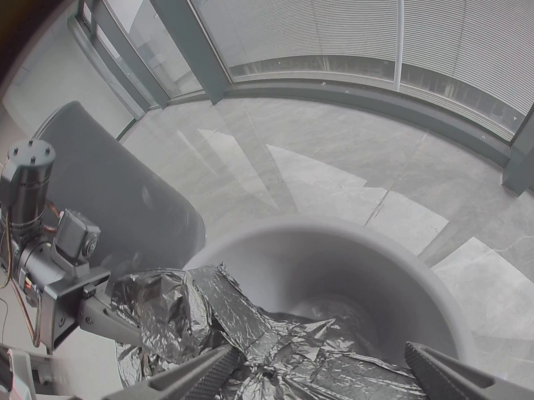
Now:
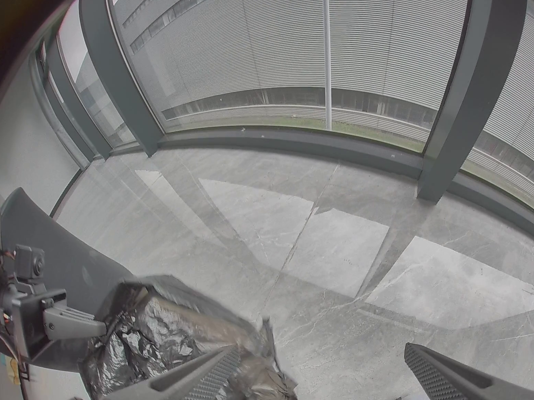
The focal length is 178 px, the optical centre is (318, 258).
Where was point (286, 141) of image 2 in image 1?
[373, 100]
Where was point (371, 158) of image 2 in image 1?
[461, 134]
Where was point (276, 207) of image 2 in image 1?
[362, 162]
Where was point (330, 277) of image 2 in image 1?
[417, 241]
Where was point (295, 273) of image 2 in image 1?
[380, 229]
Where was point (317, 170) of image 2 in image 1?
[405, 134]
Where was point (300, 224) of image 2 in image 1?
[388, 183]
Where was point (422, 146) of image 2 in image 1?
[510, 136]
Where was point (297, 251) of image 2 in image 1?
[384, 208]
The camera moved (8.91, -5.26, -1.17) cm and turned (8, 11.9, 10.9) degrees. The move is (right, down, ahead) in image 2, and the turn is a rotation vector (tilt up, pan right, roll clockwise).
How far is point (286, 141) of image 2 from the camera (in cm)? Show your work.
Match in image 1: (373, 100)
Lens distortion: too large to triangulate
Depth ≈ 52.7 cm
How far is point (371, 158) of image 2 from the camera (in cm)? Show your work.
Match in image 1: (461, 134)
Lens distortion: too large to triangulate
Depth ≈ 48.1 cm
